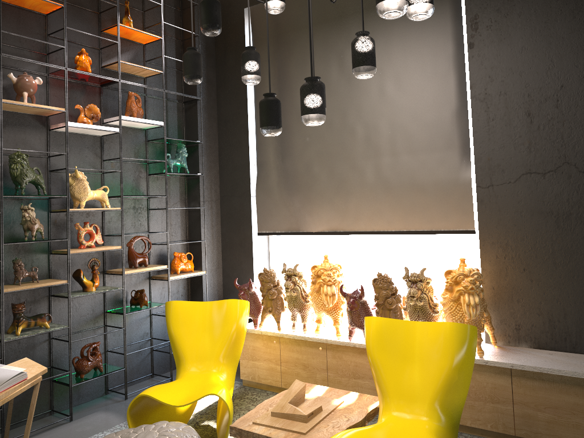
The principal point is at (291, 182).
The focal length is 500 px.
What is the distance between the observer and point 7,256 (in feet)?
12.5

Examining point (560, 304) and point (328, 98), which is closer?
point (560, 304)

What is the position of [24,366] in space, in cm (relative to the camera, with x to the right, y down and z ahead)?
(-174, 120, 328)

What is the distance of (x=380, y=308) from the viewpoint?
12.0 feet

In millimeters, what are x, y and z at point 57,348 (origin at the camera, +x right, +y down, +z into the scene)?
(-1896, 1343, 4075)

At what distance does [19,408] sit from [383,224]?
3202mm

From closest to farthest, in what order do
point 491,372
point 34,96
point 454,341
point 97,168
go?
point 454,341
point 491,372
point 34,96
point 97,168

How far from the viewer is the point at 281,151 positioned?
502 cm

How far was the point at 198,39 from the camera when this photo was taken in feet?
17.3

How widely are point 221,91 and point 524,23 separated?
3.10 m

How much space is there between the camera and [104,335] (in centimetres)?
444

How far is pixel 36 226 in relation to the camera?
12.3 ft

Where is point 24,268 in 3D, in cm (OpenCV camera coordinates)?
(-199, 64, 376)

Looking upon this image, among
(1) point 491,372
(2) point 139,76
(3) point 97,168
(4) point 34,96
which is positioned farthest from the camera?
(2) point 139,76

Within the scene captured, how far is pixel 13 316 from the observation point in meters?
3.67

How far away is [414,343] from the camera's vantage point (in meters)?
2.89

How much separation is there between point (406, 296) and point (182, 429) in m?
1.94

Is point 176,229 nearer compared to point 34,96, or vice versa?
point 34,96

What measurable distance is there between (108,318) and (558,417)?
11.6 feet

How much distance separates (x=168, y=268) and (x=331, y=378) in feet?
5.95

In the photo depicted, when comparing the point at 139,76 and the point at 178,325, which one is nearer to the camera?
the point at 178,325

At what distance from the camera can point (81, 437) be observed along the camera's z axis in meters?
3.57

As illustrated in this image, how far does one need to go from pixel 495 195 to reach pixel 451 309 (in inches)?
35.7
